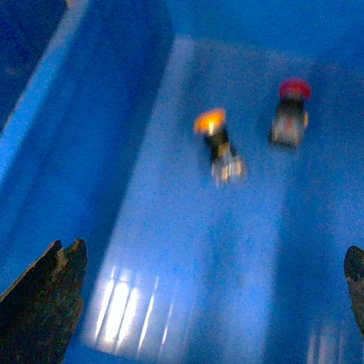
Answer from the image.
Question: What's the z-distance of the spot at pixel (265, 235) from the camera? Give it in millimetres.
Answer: 331 mm.

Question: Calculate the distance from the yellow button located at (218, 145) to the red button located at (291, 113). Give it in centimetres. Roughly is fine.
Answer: 10 cm.

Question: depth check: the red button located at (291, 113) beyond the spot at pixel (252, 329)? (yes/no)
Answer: Yes.

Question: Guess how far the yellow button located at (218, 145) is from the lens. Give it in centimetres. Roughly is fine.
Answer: 35 cm.

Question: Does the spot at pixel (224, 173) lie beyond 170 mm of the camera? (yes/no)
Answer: Yes.

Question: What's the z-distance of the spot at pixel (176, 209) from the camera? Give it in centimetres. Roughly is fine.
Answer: 35 cm.

